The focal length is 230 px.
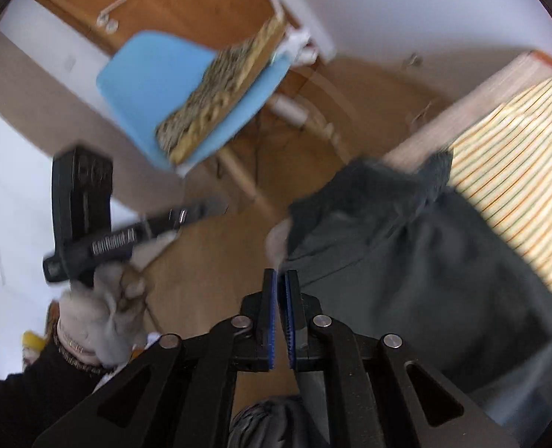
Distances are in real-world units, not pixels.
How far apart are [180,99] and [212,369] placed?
2.433 ft

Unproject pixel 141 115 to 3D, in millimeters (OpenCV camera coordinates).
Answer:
(-412, -328, 557)

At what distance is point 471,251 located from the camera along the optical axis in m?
0.116

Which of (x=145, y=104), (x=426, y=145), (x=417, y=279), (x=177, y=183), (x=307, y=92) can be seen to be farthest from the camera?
(x=177, y=183)

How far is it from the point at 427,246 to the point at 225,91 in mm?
376

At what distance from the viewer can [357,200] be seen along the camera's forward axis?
184 mm

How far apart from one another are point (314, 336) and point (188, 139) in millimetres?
368

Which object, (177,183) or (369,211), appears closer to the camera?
(369,211)

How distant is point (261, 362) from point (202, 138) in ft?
1.212

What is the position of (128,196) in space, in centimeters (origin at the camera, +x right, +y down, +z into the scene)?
(-78.4, -14.4, 103.4)

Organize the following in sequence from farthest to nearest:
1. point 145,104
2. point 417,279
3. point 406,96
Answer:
1. point 406,96
2. point 145,104
3. point 417,279

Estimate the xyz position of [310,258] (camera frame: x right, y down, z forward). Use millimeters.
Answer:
(27, 27, 177)

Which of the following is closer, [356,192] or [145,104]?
[356,192]

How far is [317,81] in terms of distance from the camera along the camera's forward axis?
1091mm

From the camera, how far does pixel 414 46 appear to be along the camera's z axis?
1.523 ft

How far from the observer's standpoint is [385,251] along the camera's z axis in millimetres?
155

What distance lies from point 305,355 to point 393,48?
94.5cm

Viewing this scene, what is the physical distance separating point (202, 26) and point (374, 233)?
135.6 centimetres

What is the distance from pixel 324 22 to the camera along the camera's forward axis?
83.1 centimetres

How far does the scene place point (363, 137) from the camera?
719 mm

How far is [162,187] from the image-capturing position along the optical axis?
1287 mm

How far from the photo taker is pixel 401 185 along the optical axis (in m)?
0.165

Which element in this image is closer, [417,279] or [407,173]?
[417,279]
